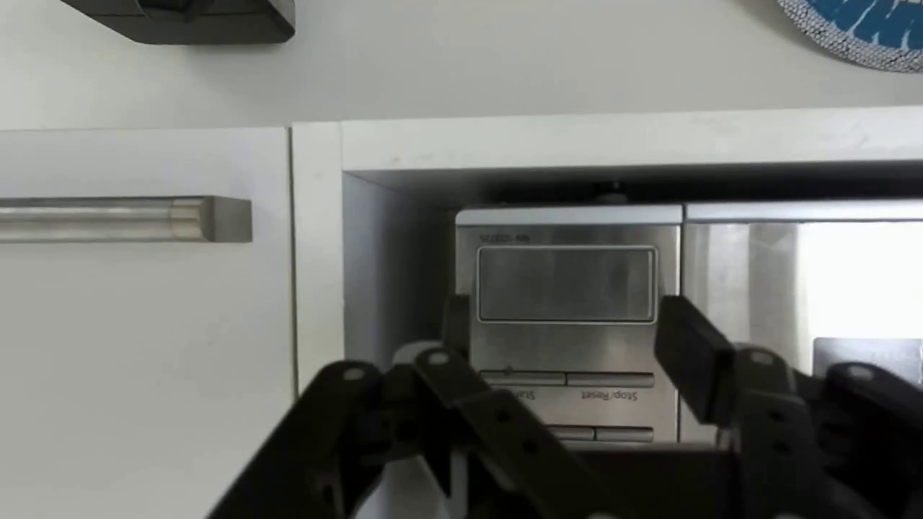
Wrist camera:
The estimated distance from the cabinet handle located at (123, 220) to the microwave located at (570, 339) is 16cm.
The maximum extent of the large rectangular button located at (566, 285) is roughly 7cm.
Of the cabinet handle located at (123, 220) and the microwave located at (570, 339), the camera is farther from the microwave.
